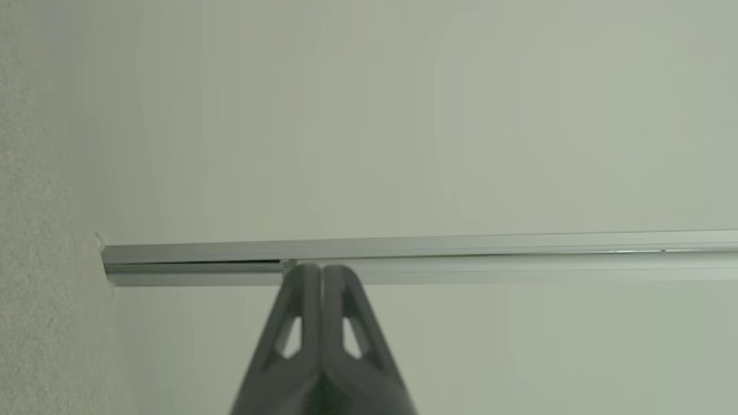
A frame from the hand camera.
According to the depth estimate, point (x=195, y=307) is 0.773 m from the camera.
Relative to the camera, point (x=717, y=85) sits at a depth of 0.688 m.
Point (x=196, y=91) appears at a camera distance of 0.659 m.
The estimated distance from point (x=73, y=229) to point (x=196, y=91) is 0.327 m.
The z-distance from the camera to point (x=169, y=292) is 0.761 m.
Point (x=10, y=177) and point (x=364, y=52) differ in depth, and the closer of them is point (x=10, y=177).
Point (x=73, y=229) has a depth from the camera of 0.366 m.
